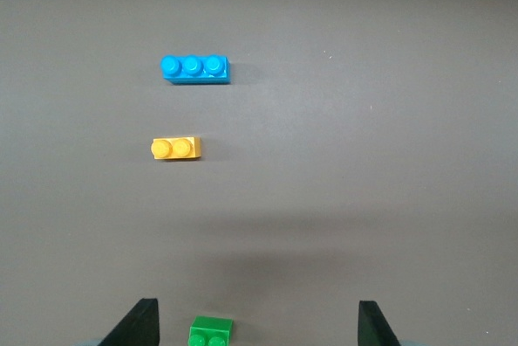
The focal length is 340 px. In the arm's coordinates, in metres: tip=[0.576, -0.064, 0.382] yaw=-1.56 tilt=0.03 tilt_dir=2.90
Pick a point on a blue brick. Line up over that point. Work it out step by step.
Blue brick: pixel (180, 70)
Spot straight below the gripper: (277, 189)
Error right in the image ≈ -0.137 m
Error up in the image ≈ 0.185 m
Image right, in the arm's axes = (cos(yaw), sin(yaw)) = (cos(-1.56), sin(-1.56)) = (0.011, -1.000)
Image up, in the arm's axes = (-sin(yaw), cos(yaw)) = (1.000, 0.011)
Move = error right · image right + error up · image up = -0.137 · (0.011, -1.000) + 0.185 · (1.000, 0.011) = (0.183, 0.139) m
New position = tip + move = (0.576, -0.064) + (0.183, 0.139) = (0.759, 0.075) m
Length of the move = √(0.183² + 0.139²) = 0.230 m
Lined up before moving (within 0.02 m)? 0.230 ≥ 0.02, so no
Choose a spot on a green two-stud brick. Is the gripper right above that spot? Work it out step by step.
Green two-stud brick: pixel (210, 332)
Spot straight below the gripper: (277, 189)
Error right in the image ≈ -0.109 m
Error up in the image ≈ -0.218 m
Image right, in the arm's axes = (cos(yaw), sin(yaw)) = (cos(-1.56), sin(-1.56)) = (0.011, -1.000)
Image up, in the arm's axes = (-sin(yaw), cos(yaw)) = (1.000, 0.011)
Move = error right · image right + error up · image up = -0.109 · (0.011, -1.000) + (-0.218) · (1.000, 0.011) = (-0.219, 0.107) m
New position = tip + move = (0.576, -0.064) + (-0.219, 0.107) = (0.357, 0.043) m
Length of the move = √((-0.219)² + 0.107²) = 0.244 m
Lined up (within 0.02 m)? 0.244 ≥ 0.02, so no
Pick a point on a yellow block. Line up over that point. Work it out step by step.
Yellow block: pixel (166, 148)
Spot straight below the gripper: (277, 189)
Error right in the image ≈ -0.159 m
Error up in the image ≈ 0.072 m
Image right, in the arm's axes = (cos(yaw), sin(yaw)) = (cos(-1.56), sin(-1.56)) = (0.011, -1.000)
Image up, in the arm's axes = (-sin(yaw), cos(yaw)) = (1.000, 0.011)
Move = error right · image right + error up · image up = -0.159 · (0.011, -1.000) + 0.072 · (1.000, 0.011) = (0.070, 0.160) m
New position = tip + move = (0.576, -0.064) + (0.070, 0.160) = (0.646, 0.096) m
Length of the move = √(0.070² + 0.160²) = 0.175 m
Lined up before moving (within 0.02 m)? 0.175 ≥ 0.02, so no
